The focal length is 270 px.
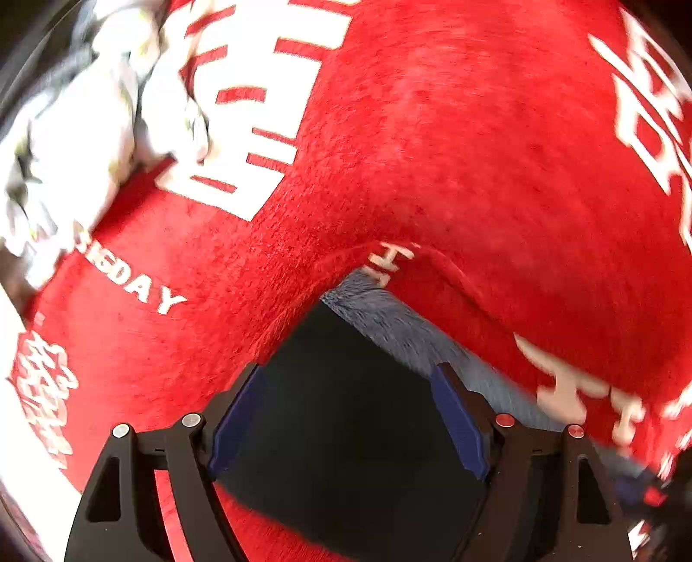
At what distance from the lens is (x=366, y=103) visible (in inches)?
7.50

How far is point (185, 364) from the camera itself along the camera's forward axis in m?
0.199

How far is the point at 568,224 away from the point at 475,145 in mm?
94

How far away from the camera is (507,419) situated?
69 millimetres

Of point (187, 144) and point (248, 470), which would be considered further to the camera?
point (187, 144)

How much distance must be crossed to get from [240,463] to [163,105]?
1.120 ft

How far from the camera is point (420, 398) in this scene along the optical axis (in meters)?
0.184

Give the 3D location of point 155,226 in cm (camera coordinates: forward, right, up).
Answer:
(24.0, -21.4, 7.6)

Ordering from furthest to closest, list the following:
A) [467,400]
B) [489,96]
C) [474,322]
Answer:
[474,322] > [489,96] > [467,400]

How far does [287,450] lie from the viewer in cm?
16.8

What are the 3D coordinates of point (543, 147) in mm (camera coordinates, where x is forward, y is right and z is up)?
(127, 137, 102)

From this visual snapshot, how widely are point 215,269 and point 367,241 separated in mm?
152

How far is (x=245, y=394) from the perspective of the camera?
90mm

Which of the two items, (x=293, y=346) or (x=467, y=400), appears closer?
(x=467, y=400)

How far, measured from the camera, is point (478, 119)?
14.8 cm

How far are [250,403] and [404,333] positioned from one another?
14.3 cm

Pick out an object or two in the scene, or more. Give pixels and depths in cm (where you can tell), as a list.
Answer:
- pants [346, 432]: 17.3 cm
- red blanket [454, 143]: 17.2 cm
- crumpled white cloth [87, 121]

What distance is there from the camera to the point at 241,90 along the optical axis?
0.632ft
